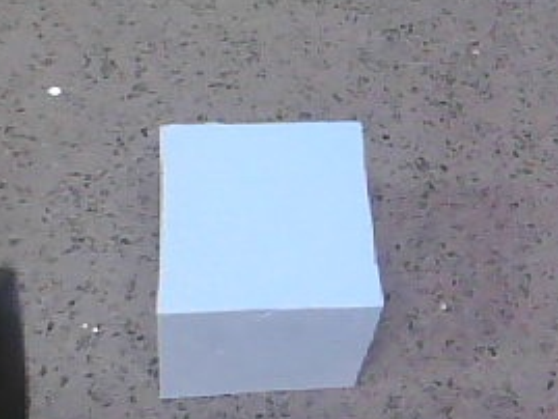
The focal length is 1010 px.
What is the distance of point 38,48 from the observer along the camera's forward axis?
385 mm

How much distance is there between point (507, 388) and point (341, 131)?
3.96 inches

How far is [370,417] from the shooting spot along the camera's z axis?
322mm

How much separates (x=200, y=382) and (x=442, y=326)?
82 millimetres

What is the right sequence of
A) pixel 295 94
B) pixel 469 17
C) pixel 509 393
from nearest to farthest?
pixel 509 393 < pixel 295 94 < pixel 469 17

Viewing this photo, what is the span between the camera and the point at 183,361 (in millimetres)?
297

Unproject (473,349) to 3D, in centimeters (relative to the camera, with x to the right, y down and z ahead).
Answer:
(6.3, 4.5, 33.4)

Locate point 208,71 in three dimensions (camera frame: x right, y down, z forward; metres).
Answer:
(-0.027, -0.052, 0.384)

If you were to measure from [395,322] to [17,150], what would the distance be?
14.3 centimetres

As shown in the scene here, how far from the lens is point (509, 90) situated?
38.9cm

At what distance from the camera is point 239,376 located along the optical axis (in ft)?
1.018

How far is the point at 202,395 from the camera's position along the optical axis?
0.322 m

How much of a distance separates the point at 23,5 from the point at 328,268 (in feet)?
0.615

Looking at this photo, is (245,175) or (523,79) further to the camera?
(523,79)

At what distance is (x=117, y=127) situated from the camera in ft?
1.211

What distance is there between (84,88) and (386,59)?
0.379 ft

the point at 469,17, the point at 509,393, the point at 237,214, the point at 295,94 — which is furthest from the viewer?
the point at 469,17

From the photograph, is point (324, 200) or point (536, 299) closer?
point (324, 200)

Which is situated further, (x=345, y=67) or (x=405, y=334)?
(x=345, y=67)

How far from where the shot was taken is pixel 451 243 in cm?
35.3

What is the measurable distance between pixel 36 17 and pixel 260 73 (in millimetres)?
88

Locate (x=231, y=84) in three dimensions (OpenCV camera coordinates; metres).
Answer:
(-0.018, -0.047, 0.382)

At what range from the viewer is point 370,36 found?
398mm
